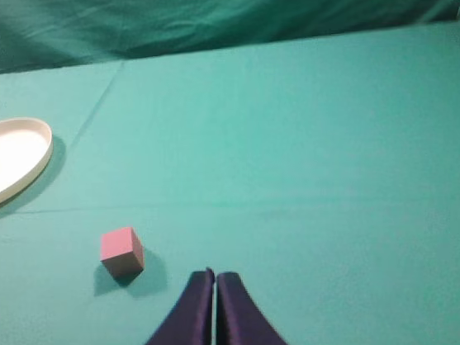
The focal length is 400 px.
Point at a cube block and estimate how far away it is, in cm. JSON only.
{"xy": [122, 252], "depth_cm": 35.5}
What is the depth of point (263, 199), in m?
0.406
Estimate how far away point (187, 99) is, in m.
0.583
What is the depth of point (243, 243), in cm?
37.1
